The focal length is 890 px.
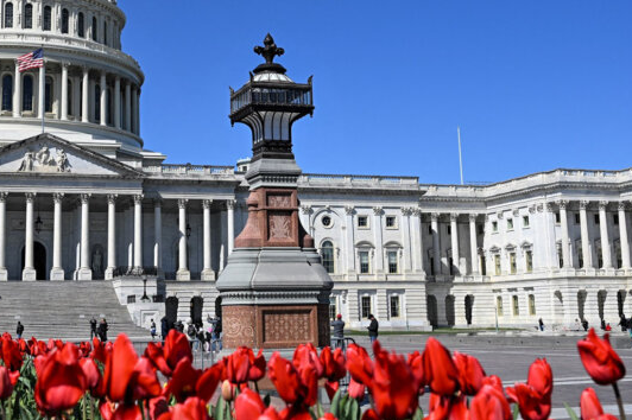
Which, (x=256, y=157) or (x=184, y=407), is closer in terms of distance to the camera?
(x=184, y=407)

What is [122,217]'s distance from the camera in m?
77.4

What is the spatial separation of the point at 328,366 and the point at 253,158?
11.5 meters

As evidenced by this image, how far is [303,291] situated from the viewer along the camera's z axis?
49.8ft

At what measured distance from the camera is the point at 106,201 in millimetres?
74485

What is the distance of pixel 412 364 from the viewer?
4565 millimetres

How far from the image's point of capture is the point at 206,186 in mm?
79152

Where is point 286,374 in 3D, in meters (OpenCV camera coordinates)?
(-0.15, 0.83, 4.51)

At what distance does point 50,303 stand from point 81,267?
8.98 m

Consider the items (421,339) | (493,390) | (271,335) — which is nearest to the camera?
(493,390)

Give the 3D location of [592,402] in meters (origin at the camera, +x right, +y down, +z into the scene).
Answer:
(1.22, 0.86, 4.16)

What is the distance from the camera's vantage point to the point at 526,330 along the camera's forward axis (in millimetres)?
82018

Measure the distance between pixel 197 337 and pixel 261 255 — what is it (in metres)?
32.8

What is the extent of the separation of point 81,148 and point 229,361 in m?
70.2

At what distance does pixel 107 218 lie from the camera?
254ft

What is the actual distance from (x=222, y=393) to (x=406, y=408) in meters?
3.16

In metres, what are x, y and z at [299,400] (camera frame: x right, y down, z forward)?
(-0.09, 0.98, 4.61)

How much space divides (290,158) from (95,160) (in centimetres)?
5994

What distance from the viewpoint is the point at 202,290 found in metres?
76.3

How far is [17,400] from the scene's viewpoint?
26.8ft

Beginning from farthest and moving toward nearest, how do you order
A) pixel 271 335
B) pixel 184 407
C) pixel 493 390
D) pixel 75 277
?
1. pixel 75 277
2. pixel 271 335
3. pixel 493 390
4. pixel 184 407

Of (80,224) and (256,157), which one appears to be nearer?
(256,157)

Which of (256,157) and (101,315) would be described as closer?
(256,157)
